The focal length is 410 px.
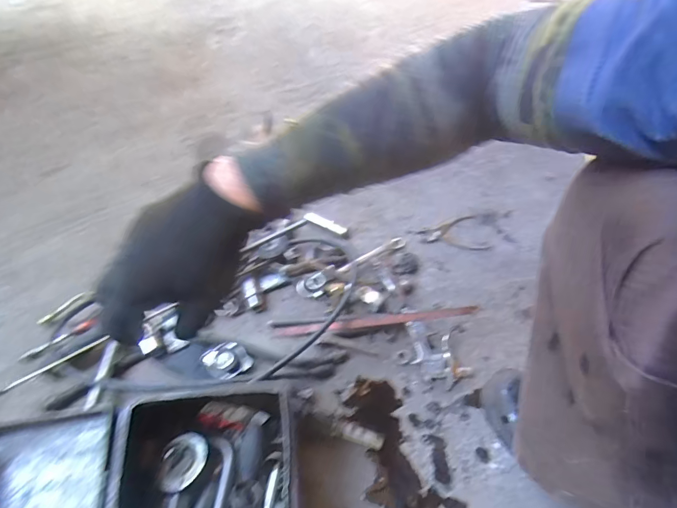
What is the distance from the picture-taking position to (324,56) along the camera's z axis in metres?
1.10

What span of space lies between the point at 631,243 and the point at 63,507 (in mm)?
492

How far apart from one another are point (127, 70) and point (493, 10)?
3.933ft

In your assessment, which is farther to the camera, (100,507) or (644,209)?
(100,507)

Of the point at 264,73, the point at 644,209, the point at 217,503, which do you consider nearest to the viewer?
the point at 644,209

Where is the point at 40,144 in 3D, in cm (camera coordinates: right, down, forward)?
(-58.6, -21.4, 82.2)

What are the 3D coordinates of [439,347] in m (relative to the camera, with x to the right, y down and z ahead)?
(0.153, 0.142, 0.615)

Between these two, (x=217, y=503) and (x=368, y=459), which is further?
(x=368, y=459)

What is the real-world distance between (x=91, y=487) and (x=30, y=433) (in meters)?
0.09

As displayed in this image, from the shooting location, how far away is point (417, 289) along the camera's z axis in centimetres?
67.2

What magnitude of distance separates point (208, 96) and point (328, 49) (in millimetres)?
369

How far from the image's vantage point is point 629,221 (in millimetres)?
232

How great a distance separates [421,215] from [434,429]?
394mm

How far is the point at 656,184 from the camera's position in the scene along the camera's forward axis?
22.3 cm

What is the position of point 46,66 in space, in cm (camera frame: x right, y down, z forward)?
(-69.6, -44.6, 100.1)

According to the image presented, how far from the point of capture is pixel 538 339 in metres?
0.37

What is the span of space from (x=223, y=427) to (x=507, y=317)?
45.2 centimetres

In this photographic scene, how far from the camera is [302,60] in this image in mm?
1075

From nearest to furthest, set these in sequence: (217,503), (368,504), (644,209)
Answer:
(644,209) → (217,503) → (368,504)

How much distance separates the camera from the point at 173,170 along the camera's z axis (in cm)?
79.7

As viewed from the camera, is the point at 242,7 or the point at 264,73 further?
the point at 242,7

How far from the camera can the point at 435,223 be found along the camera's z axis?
2.537 feet

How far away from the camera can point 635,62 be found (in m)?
0.20
